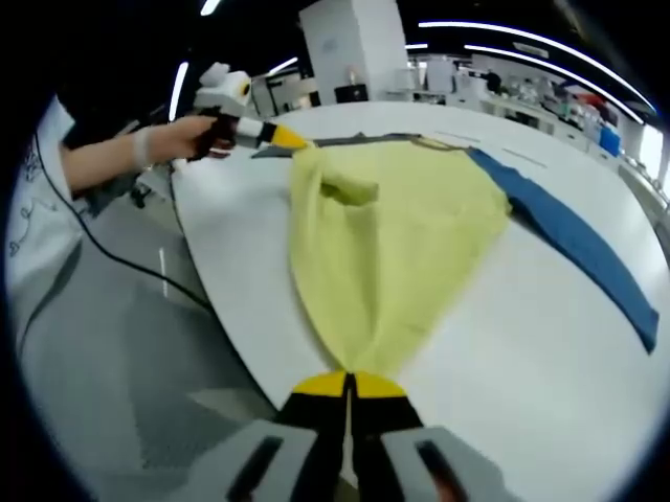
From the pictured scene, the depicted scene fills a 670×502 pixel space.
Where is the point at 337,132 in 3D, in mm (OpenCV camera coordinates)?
(-23, -390, 543)

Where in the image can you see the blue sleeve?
(571, 241)

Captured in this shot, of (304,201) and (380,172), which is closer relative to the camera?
(304,201)

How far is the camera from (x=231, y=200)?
353 mm

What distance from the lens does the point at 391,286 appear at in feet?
0.530

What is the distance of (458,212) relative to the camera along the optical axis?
0.670 feet

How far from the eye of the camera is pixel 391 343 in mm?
136

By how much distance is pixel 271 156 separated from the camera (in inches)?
19.34

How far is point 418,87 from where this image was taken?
5.898 ft

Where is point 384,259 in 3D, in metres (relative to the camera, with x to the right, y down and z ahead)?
(0.031, -0.007, 0.172)

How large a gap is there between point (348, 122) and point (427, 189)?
1.838ft

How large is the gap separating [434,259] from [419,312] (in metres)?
0.052

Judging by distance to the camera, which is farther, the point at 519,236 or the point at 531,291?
the point at 519,236

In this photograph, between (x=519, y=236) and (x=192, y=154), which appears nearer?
(x=519, y=236)

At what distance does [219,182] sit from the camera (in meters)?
0.465

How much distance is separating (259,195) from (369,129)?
38.1 centimetres

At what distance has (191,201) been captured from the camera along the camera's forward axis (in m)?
0.435

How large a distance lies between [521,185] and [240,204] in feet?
1.493
